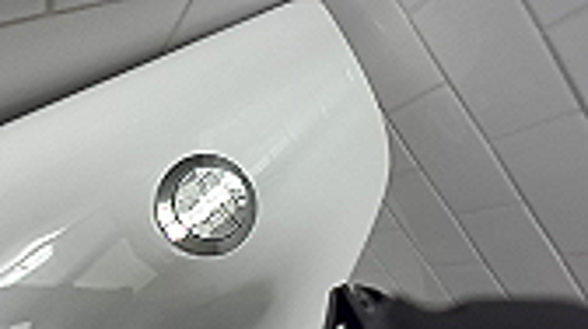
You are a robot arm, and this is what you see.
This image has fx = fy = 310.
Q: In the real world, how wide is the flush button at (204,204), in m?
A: 0.055 meters
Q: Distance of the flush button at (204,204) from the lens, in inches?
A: 6.9 inches
